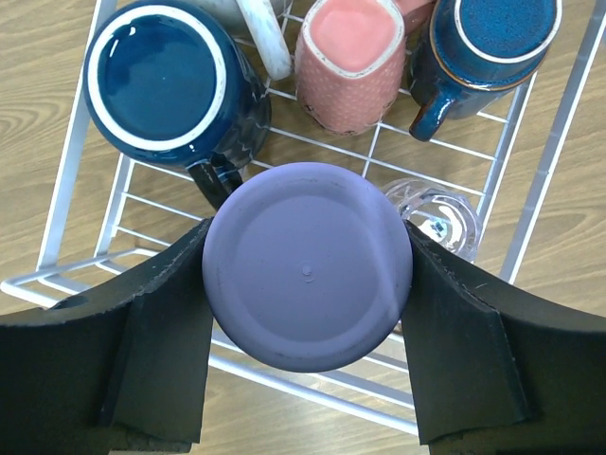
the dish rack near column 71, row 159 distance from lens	9.0in.
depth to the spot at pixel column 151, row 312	3.1in.
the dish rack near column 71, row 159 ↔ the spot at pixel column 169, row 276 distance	7.4in.
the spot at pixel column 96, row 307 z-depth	2.7in.
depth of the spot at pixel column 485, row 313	2.7in.
